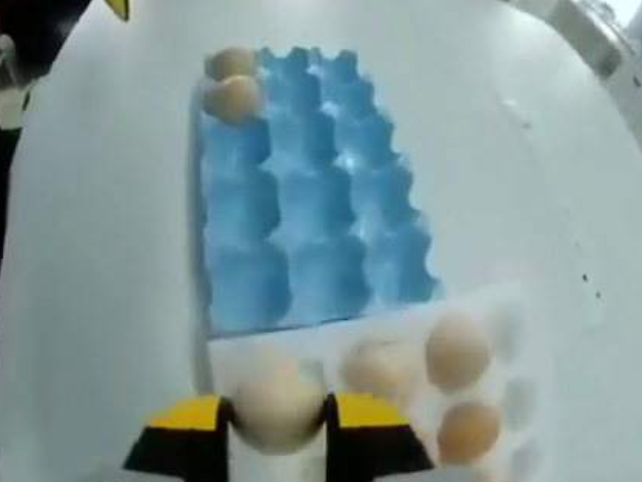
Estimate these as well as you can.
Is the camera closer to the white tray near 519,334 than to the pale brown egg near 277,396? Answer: nope
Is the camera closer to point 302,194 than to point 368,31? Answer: yep
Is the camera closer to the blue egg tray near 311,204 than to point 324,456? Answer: nope
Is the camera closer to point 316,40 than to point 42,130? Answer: nope
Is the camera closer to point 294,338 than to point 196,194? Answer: yep
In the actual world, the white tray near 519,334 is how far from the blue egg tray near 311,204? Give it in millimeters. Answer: 182 mm
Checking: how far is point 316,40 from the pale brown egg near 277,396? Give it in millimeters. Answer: 362 mm
